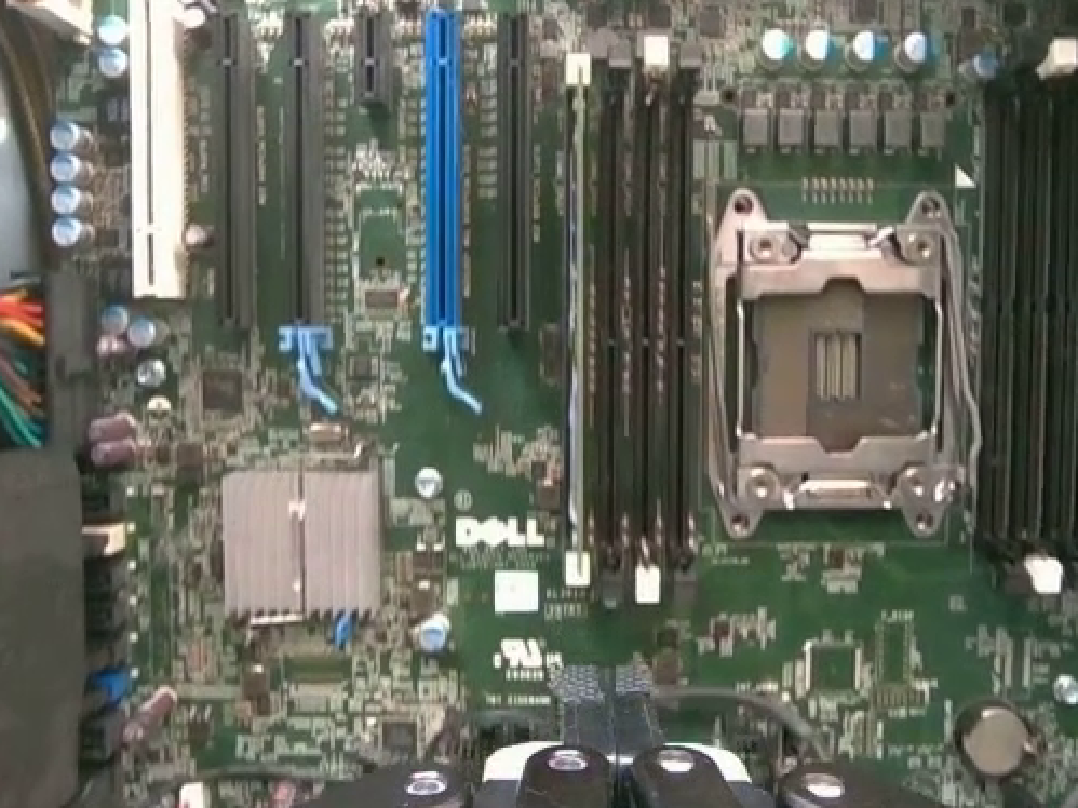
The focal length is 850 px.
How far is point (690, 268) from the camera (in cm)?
25.2
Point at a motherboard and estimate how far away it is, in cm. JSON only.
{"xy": [610, 258], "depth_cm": 25.0}
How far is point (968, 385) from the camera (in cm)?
25.3
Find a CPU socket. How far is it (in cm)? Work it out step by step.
Position in the image: (839, 387)
Opposite edges: (838, 224), (841, 511)
Apparent span = √((841 − 838)² + (511 − 224)²) = 287 px
Physical span ≈ 8.5 cm
Depth = focal length × physical span / apparent span = 850 × 8.5 / 287 = 25.2 cm
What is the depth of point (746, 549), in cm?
25.8
